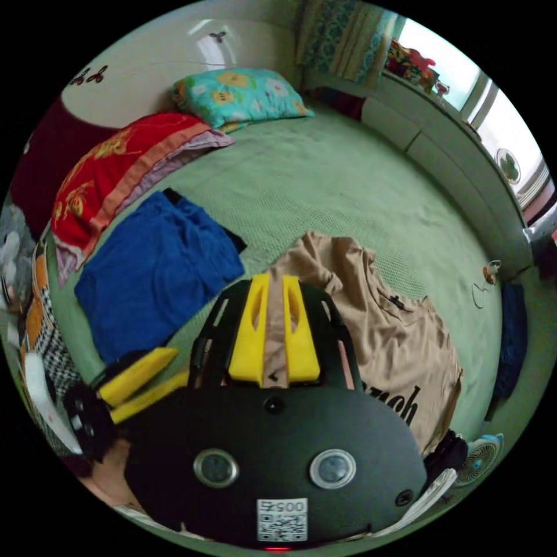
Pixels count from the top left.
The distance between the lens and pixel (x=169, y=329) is 205mm.
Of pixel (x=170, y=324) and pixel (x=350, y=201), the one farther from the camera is pixel (x=350, y=201).
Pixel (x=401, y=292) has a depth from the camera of 298mm.
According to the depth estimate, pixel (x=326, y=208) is 339mm from the camera.
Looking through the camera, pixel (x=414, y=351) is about 249mm away.
